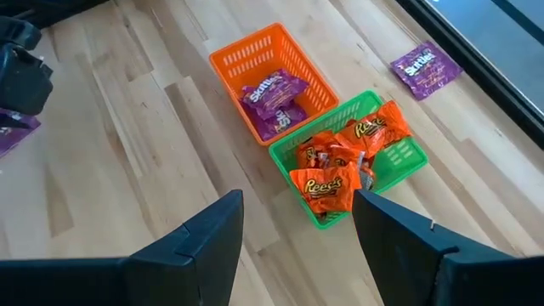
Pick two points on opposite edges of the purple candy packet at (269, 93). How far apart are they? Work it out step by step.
True span ~ 7.5 cm
Edge pixels: (250, 107), (293, 76)
Span in pixels = sqrt((293 - 250)**2 + (107 - 76)**2) = 53 px
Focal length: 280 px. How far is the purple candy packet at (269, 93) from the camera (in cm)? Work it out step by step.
Distance from the camera = focal length * true span / span in pixels = 280 * 7.5 / 53 = 39.6 cm
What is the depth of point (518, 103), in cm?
38.2
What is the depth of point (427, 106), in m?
0.398
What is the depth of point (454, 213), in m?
0.350
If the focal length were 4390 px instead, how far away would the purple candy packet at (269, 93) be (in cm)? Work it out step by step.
Distance from the camera = focal length * true span / span in pixels = 4390 * 7.5 / 53 = 621.2 cm
